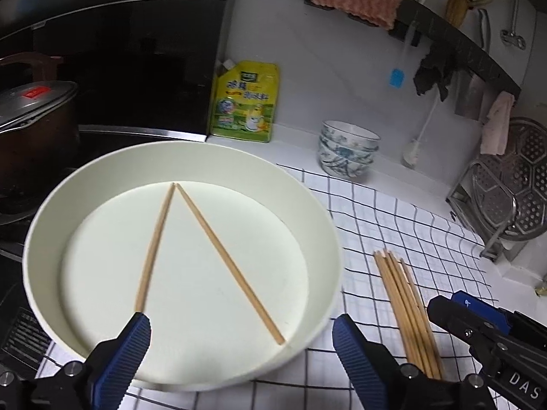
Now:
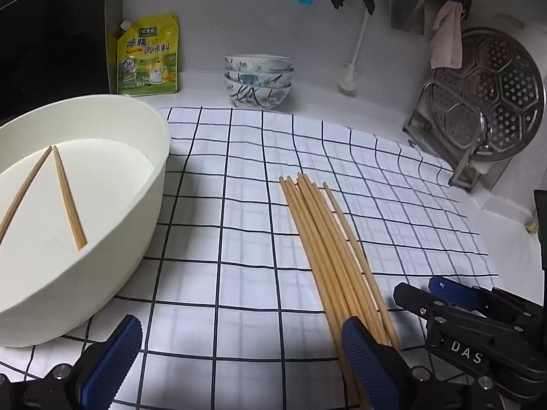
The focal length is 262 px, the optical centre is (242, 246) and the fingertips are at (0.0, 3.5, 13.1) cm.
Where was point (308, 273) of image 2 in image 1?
[396, 330]
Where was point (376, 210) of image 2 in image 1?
[432, 281]
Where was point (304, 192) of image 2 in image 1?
[391, 266]
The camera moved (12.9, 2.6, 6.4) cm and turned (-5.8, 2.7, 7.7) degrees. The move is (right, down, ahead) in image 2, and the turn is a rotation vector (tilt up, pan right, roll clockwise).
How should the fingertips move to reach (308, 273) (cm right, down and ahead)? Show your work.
Match in image 1: (396, 330)
Lens distortion: too large to triangulate
Depth ≈ 21.8 cm
Right of the camera ≈ 5.7 cm
Down from the camera ≈ 2.3 cm
Offset = (right, down, depth) − fingertips = (5.7, 2.3, 21.8) − (0.0, 3.5, 13.1) = (5.7, -1.2, 8.7) cm
Is that point where the fingertips would close? no
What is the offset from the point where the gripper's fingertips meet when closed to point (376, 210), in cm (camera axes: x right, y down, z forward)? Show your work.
Match in image 1: (432, 281)
Lens distortion: too large to triangulate
Depth ≈ 29.0 cm
Right of the camera ≈ 16.5 cm
Down from the camera ≈ -4.4 cm
Offset = (right, down, depth) − fingertips = (16.5, -4.4, 29.0) − (0.0, 3.5, 13.1) = (16.5, -7.9, 15.9) cm
Is that point where the fingertips would close? no
